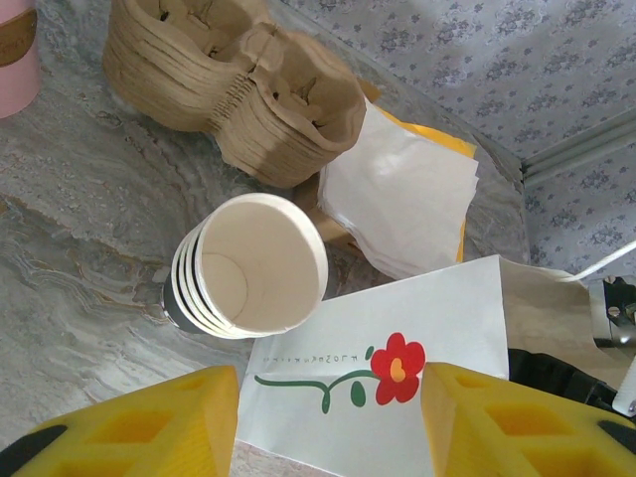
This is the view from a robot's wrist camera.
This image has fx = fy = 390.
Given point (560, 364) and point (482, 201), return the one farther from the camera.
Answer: point (482, 201)
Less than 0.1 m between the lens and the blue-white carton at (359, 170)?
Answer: I can't see the blue-white carton here.
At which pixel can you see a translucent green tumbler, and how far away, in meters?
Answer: I can't tell, because I don't see any translucent green tumbler.
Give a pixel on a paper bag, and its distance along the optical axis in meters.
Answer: (427, 318), 0.21 m
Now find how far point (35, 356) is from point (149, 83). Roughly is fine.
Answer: 0.23 m
